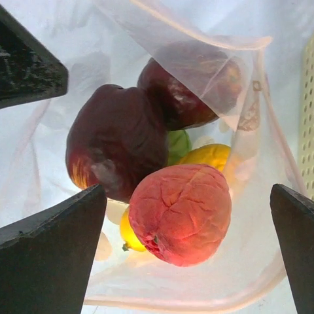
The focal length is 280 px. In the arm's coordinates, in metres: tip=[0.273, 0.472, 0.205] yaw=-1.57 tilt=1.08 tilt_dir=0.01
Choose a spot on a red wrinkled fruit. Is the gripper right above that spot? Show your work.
Red wrinkled fruit: at (180, 212)
Where the gripper would land: (188, 191)
Gap right in the picture ≈ -0.004 m
Gap up in the picture ≈ -0.011 m
Picture right, in the arm's axes = (cos(yaw), sin(yaw)) = (cos(-1.57), sin(-1.57)) = (0.001, -1.000)
Picture up, in the arm's axes = (-sin(yaw), cos(yaw)) = (1.000, 0.001)
Move = gap right × picture right + gap up × picture up = -0.004 × (0.001, -1.000) + (-0.011) × (1.000, 0.001) = (-0.011, 0.004) m
New position = tip + move = (0.273, 0.472) + (-0.011, 0.004) = (0.262, 0.476) m
Distance to move = √((-0.011)² + 0.004²) = 0.012 m
Lined up (within 0.02 m)? 0.012 < 0.02, so yes
